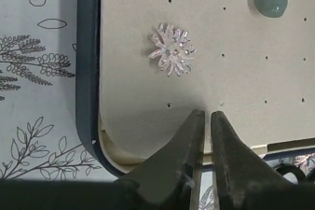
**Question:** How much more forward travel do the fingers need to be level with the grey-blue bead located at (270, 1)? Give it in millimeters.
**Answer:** The grey-blue bead located at (270, 1) is 47 millimeters ahead.

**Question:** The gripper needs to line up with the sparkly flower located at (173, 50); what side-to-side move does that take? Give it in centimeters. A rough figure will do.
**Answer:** Roughly 1 centimeter left for the sparkly flower located at (173, 50).

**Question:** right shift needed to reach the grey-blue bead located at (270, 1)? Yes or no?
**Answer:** Yes

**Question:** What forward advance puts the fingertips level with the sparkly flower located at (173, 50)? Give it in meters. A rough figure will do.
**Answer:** 0.02 meters from the fingertips.

